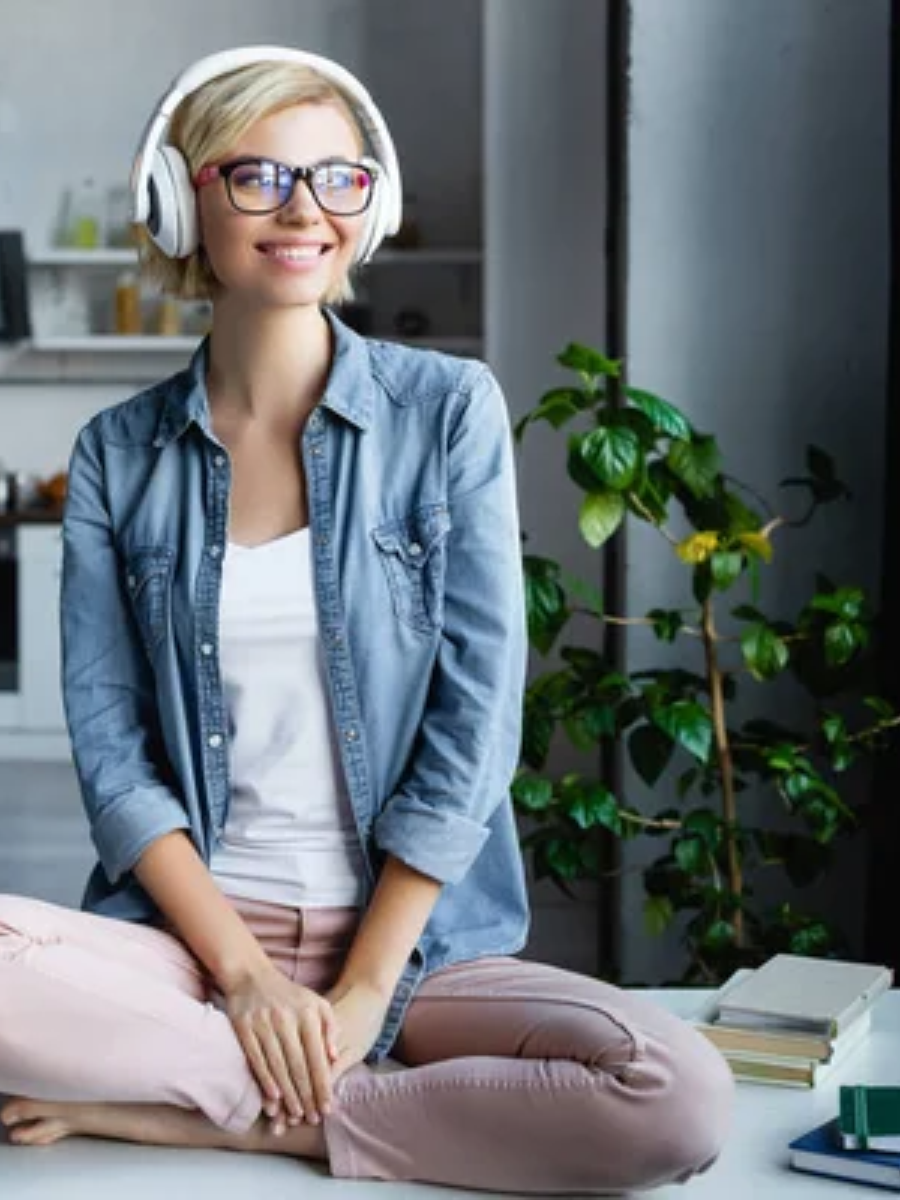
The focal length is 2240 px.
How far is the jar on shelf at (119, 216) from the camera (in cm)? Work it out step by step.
Edge pixels: (117, 184), (120, 248)
Physical span ≈ 23.2 cm
Span in pixels = √((120 - 117)² + (248 - 184)²) = 64 px
Distance from the camera = focal length × physical span / span in pixels = 2240 × 23.2 / 64 = 812.0 cm
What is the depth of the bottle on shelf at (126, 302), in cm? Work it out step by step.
Edge pixels: (128, 270), (127, 336)
Physical span ≈ 23.2 cm
Span in pixels = √((128 - 127)² + (336 - 270)²) = 66 px
Distance from the camera = focal length × physical span / span in pixels = 2240 × 23.2 / 66 = 787.4 cm
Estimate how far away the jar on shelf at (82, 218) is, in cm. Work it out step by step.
Edge pixels: (84, 179), (84, 250)
Physical span ≈ 25.4 cm
Span in pixels = 250 - 179 = 71 px
Distance from the camera = focal length × physical span / span in pixels = 2240 × 25.4 / 71 = 801.4 cm
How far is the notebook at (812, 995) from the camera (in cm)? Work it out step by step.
Edge pixels: (721, 986), (873, 1003)
Physical span ≈ 14.9 cm
Span in pixels = √((873 - 721)² + (1003 - 986)²) = 153 px
Distance from the camera = focal length × physical span / span in pixels = 2240 × 14.9 / 153 = 218.1 cm
